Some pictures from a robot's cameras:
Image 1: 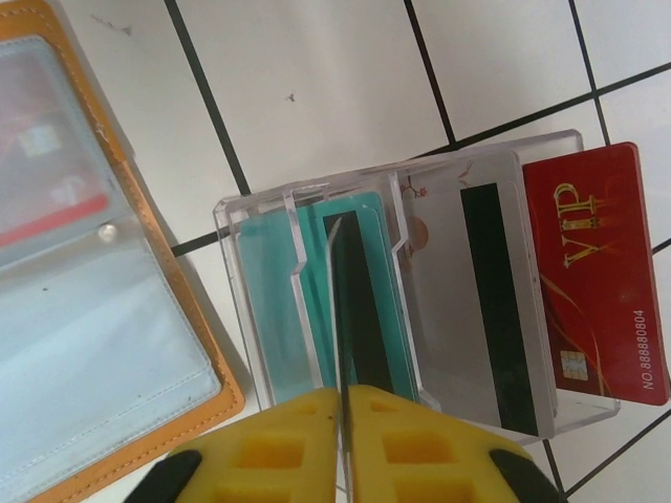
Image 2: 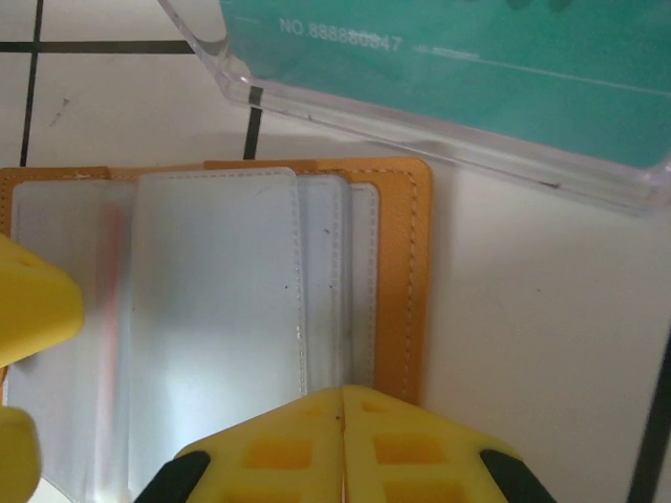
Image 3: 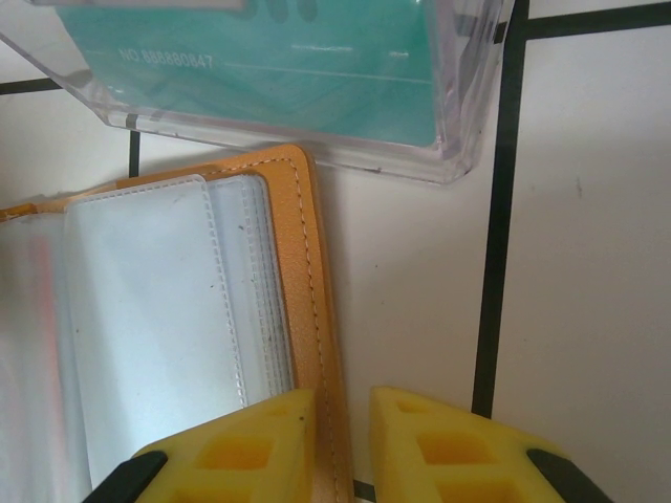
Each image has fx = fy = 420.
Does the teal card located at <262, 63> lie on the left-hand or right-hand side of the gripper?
left
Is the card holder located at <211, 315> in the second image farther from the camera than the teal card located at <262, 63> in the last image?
Yes.
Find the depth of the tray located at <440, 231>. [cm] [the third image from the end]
14.3
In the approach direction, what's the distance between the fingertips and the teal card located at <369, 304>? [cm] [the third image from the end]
4.6
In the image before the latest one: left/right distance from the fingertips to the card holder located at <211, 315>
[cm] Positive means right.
-3.1
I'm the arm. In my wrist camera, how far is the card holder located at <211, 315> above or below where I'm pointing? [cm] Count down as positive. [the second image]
-1.6
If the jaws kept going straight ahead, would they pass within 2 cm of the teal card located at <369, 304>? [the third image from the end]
Yes.
